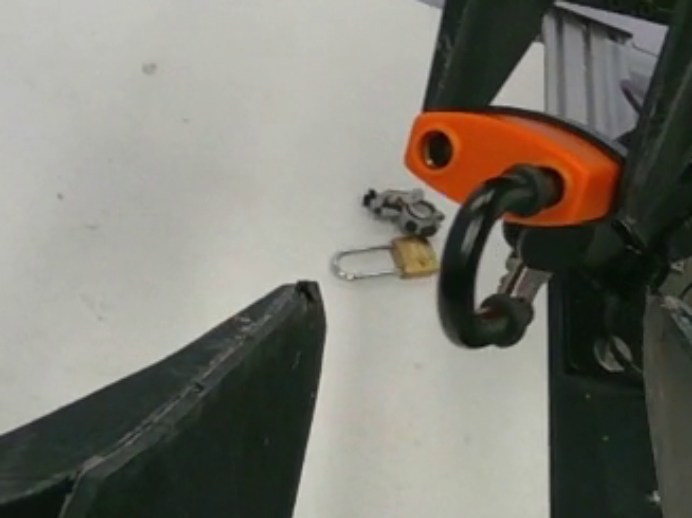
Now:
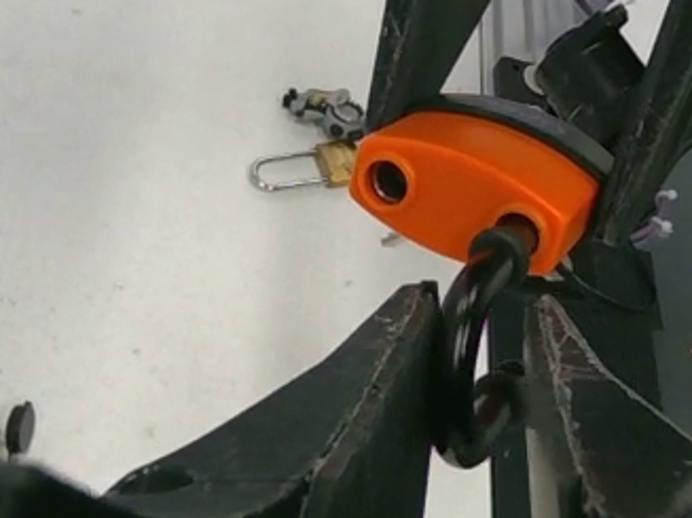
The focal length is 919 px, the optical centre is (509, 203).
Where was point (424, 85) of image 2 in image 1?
moved
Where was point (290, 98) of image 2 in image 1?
[370, 197]
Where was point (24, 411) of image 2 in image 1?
hidden
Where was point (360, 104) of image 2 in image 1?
[433, 204]
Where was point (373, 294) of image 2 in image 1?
[441, 378]
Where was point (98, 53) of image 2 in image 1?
[202, 157]
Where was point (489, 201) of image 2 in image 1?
moved
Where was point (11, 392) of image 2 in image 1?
hidden
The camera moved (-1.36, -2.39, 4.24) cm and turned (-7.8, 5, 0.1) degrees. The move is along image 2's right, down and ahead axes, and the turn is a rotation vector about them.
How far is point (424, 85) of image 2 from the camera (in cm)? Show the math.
In image 1: it moved, so can't triangulate
Estimated depth ≈ 20.0 cm
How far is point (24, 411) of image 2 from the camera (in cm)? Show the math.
In image 1: hidden, so can't triangulate
Estimated depth ≈ 43.7 cm
